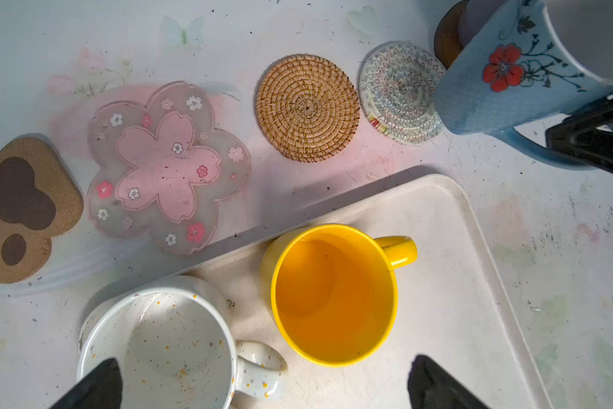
Operator: If a crop mistakenly cut the speckled cream mug at (162,327) out of the photo, which half was removed, right or left?
Robot: left
Operator: If someone meant to list the brown disc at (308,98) and the light blue mug at (523,63) from right to left but mistakenly went left to right, which would they name first, the brown disc or the light blue mug at (523,63)?
Robot: the brown disc
Operator: Would the light blue mug at (523,63) take up less of the picture if it were relocated to the brown disc's position?
Robot: yes
Operator: Which way would a fan aimed from the speckled cream mug at (162,327) at the light blue mug at (523,63) push the air, left or right as seen by the camera?
Robot: right
Operator: Turn the image upside down: which of the speckled cream mug at (162,327) or the brown disc would now appear lower?
Robot: the brown disc
Operator: If pixel size alone were used to judge real size, would that method overestimate or underestimate the light blue mug at (523,63) relative to the speckled cream mug at (162,327)?
Robot: overestimate
